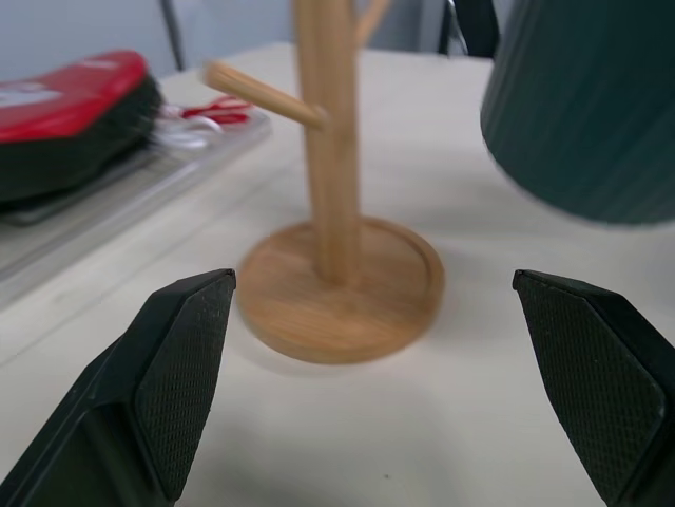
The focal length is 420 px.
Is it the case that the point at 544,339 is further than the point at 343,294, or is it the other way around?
the point at 343,294

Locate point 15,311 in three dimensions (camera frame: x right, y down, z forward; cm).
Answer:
(-20.7, 3.6, 26.4)

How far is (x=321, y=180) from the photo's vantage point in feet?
0.705

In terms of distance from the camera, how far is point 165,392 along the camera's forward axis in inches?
2.55

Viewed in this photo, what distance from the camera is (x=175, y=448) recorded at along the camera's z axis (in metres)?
0.068

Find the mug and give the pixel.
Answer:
(584, 105)

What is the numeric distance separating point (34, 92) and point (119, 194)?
109mm

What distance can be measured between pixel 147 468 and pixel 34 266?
0.284m

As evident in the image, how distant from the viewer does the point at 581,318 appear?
0.076 metres

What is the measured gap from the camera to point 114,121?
0.334 metres

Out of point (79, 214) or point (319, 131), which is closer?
point (319, 131)

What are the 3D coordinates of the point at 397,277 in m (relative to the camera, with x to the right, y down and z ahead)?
(0.036, 0.014, 0.255)

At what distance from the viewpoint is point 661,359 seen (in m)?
0.061

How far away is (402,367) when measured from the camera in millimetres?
216

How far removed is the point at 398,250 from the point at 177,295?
211 mm

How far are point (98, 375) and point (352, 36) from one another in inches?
6.64

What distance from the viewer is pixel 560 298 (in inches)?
3.25

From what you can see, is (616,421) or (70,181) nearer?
(616,421)
